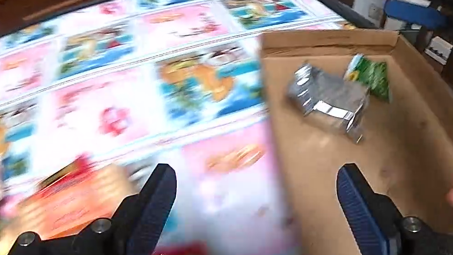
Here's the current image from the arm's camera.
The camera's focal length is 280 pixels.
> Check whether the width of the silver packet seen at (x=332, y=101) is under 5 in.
yes
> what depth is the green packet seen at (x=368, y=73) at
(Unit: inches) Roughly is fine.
12 in
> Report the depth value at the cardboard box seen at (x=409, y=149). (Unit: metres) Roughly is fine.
0.25 m
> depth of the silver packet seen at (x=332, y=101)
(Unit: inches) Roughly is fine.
10 in
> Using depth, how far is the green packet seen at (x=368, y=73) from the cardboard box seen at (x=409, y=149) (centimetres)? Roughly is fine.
10 cm
